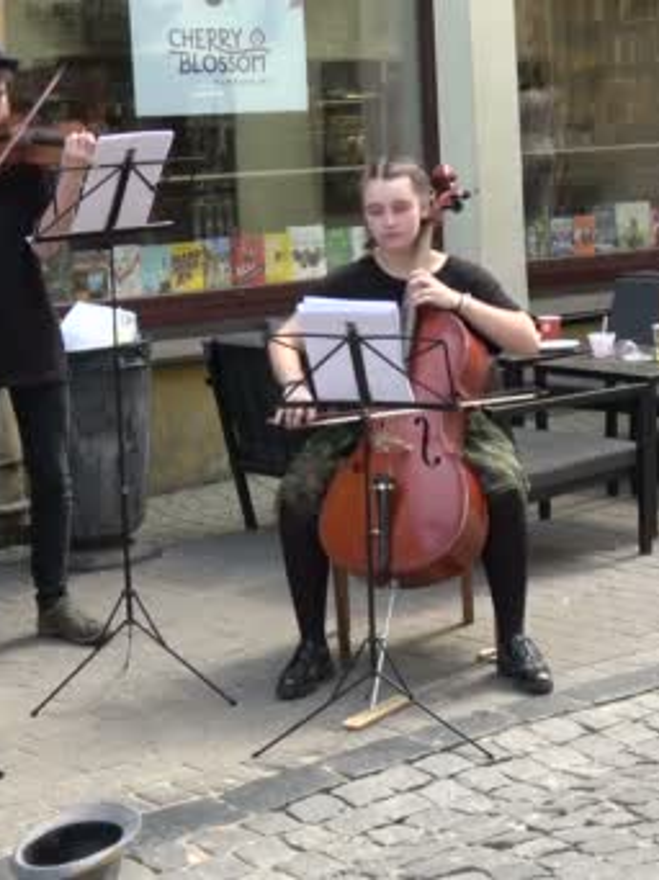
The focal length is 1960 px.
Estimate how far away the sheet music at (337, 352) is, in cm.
525.0
